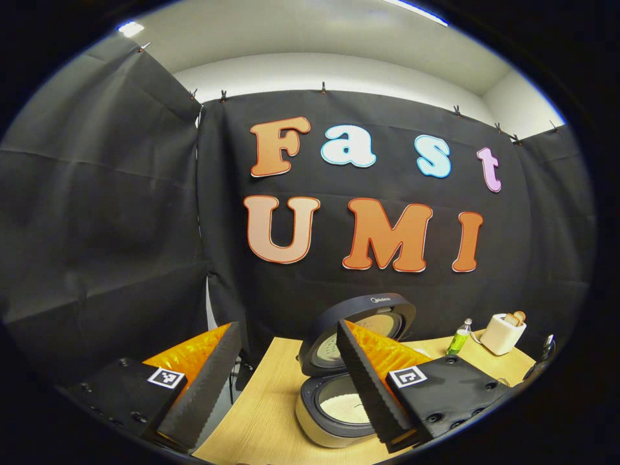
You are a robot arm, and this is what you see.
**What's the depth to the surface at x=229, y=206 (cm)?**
The depth is 93.4 cm.

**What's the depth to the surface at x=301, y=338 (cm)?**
The depth is 85.7 cm.

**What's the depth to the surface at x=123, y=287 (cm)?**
The depth is 42.0 cm.

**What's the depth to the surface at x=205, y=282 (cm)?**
The depth is 91.9 cm.

